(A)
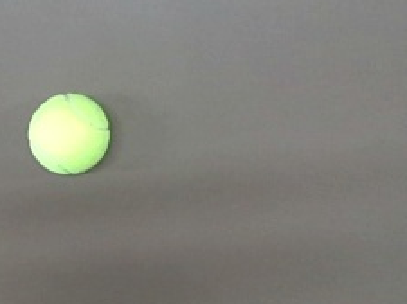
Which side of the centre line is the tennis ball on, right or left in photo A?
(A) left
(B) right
A
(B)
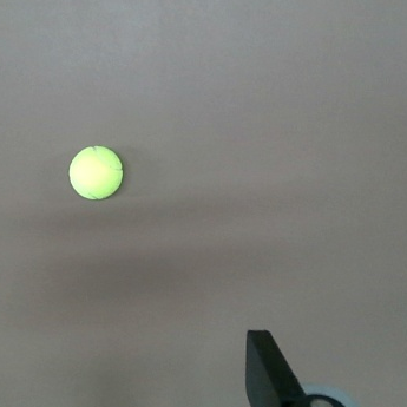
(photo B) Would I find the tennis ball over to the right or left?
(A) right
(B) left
B
